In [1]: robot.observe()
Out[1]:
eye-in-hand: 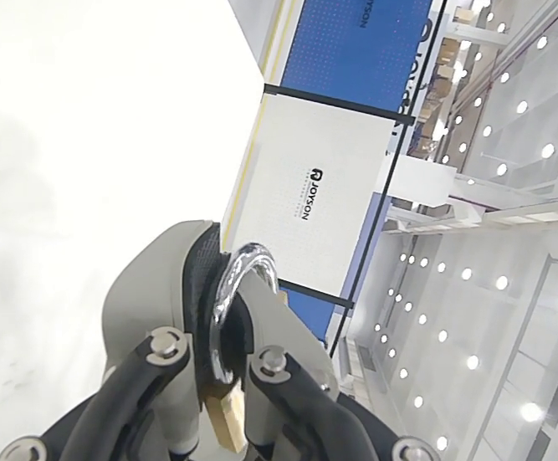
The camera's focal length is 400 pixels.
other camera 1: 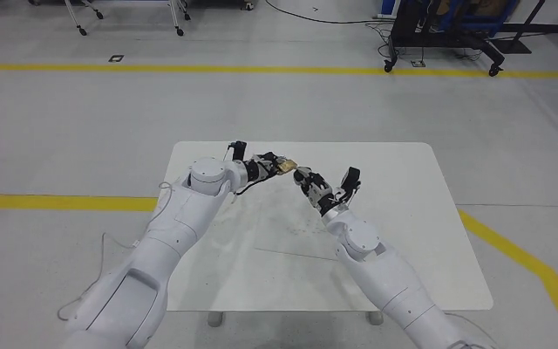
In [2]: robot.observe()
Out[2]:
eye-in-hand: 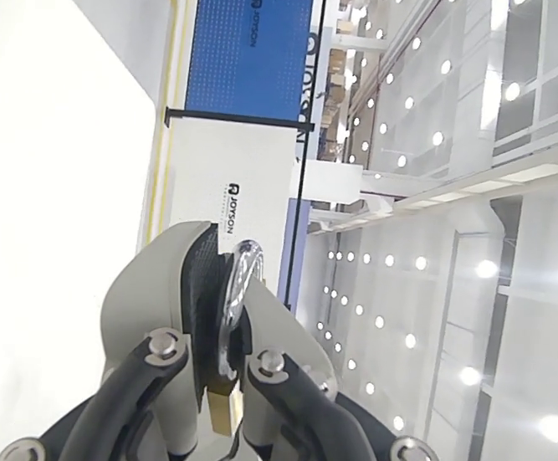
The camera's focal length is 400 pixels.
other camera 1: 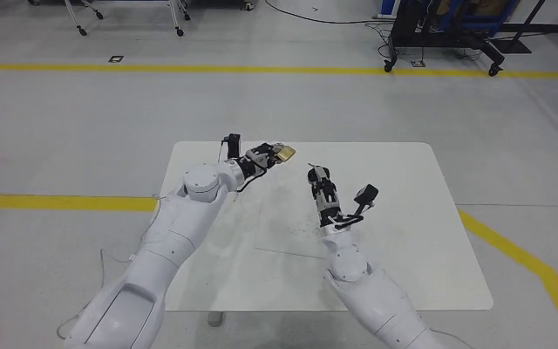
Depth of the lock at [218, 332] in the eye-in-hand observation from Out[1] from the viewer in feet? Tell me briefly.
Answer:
Roughly 0.4 ft.
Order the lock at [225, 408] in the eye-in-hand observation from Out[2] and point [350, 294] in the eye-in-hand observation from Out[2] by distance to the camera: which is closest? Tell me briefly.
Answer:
The closer one is the lock at [225, 408] in the eye-in-hand observation from Out[2].
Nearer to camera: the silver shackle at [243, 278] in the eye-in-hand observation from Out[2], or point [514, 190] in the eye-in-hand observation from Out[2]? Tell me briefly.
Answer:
Closer: the silver shackle at [243, 278] in the eye-in-hand observation from Out[2]
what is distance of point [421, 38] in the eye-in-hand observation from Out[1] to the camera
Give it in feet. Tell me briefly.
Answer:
About 9.9 ft.
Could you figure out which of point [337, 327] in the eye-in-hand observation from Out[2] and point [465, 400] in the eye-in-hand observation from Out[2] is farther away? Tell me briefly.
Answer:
Point [337, 327] in the eye-in-hand observation from Out[2], by depth.
